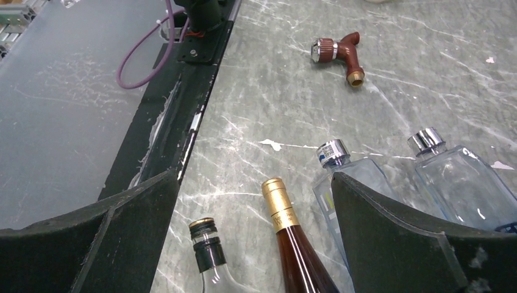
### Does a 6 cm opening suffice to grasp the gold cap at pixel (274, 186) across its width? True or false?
True.

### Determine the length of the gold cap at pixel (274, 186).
4 cm.

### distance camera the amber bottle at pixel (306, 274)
27 cm.

